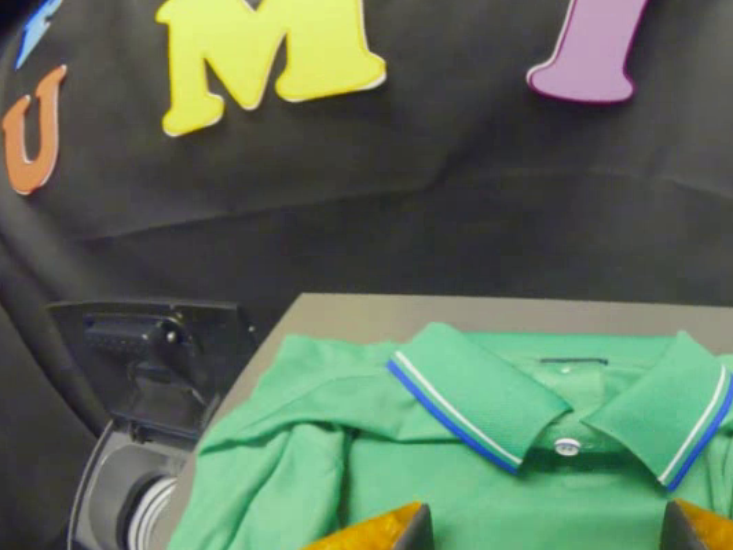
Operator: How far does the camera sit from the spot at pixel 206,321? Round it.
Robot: 39 cm.
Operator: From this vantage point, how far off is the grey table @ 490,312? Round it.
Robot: 27 cm.
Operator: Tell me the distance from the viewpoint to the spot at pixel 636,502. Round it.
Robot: 12 cm.
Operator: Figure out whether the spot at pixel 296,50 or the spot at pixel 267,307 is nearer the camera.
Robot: The spot at pixel 296,50.
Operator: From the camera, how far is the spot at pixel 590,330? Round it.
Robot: 23 cm.
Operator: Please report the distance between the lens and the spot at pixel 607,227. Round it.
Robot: 54 cm.
